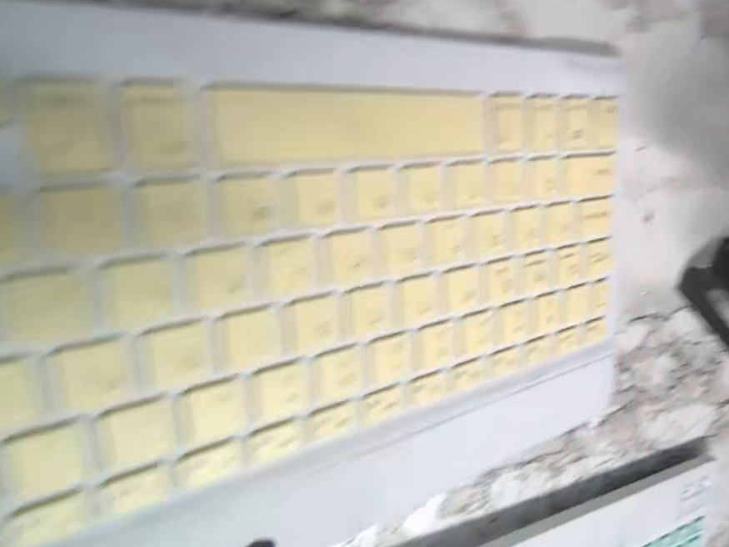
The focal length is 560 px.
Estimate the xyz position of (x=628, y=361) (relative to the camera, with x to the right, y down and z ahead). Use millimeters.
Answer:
(129, 42, 253)

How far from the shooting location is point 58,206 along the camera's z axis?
0.149m

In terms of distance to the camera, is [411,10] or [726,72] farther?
[726,72]

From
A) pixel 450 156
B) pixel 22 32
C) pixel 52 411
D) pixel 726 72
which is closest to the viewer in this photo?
pixel 22 32

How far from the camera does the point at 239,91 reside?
15.7 centimetres

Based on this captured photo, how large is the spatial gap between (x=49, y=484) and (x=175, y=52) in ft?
0.329

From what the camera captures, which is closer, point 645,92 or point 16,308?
point 16,308

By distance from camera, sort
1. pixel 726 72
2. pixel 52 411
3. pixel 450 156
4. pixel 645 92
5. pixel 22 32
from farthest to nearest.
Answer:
pixel 726 72 > pixel 645 92 > pixel 450 156 > pixel 52 411 > pixel 22 32

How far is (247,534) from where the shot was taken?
0.188 meters

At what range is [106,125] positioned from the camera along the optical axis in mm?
149

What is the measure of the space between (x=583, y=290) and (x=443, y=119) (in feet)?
0.320

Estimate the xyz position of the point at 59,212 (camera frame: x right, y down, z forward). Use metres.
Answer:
(-0.063, -0.013, 0.150)

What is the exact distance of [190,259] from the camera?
0.162 meters

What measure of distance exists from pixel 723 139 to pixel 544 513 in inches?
7.72

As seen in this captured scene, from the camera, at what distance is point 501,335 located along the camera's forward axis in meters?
0.213

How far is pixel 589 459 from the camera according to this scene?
255 millimetres

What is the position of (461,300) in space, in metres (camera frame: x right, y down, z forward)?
(0.036, 0.009, 0.201)

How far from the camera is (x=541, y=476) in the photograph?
0.796 feet

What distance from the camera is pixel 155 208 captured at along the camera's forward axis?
0.156 m

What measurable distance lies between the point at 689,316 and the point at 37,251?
0.879ft

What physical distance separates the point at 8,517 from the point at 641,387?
9.41 inches

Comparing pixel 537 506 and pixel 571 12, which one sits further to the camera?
pixel 537 506

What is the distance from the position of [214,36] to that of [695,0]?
20.0 centimetres
